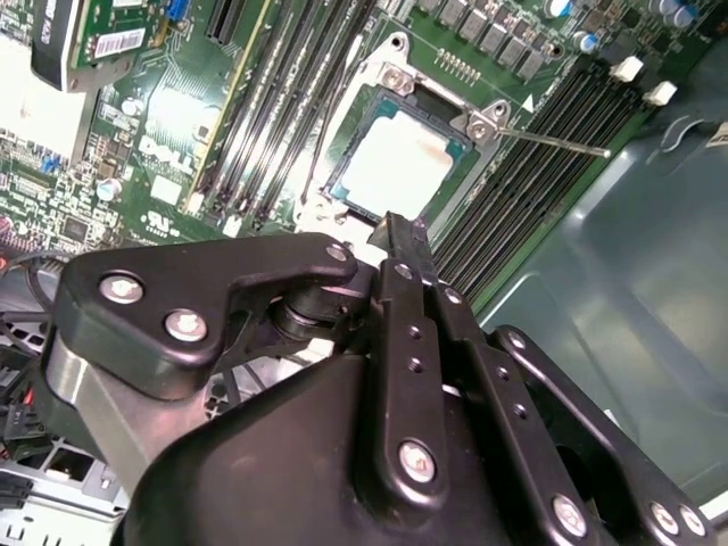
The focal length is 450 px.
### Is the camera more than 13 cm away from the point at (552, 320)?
yep

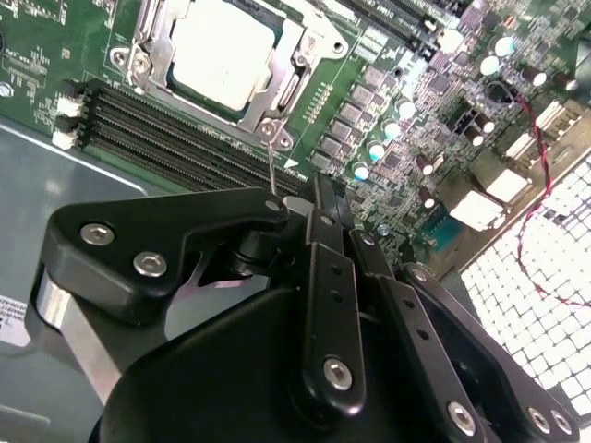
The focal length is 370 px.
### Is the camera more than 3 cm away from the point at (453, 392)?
yep

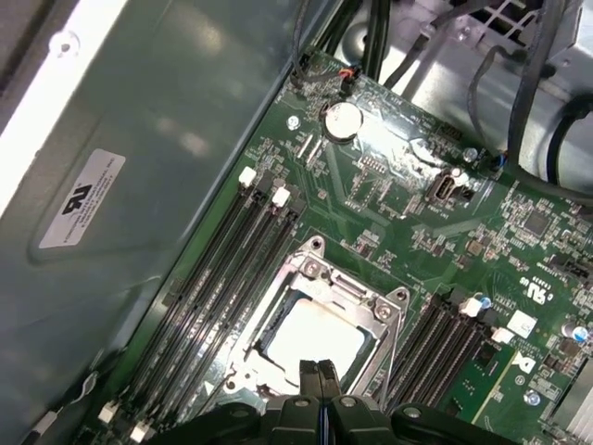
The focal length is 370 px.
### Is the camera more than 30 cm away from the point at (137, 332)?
nope

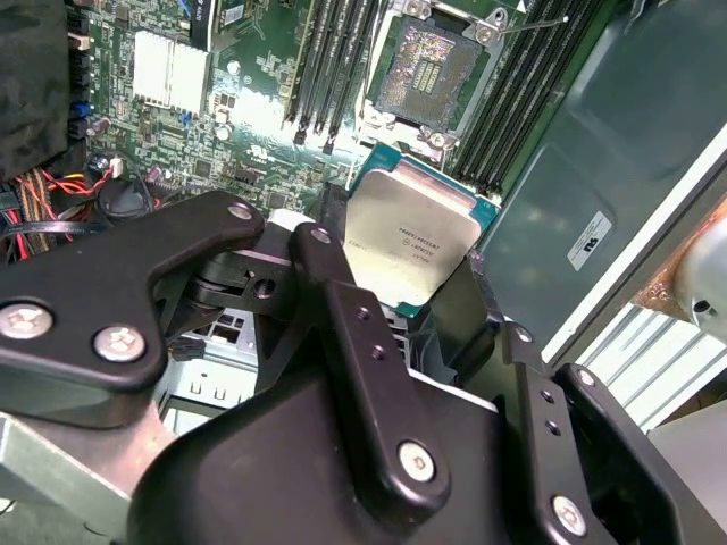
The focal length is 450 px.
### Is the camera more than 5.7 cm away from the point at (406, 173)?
yep

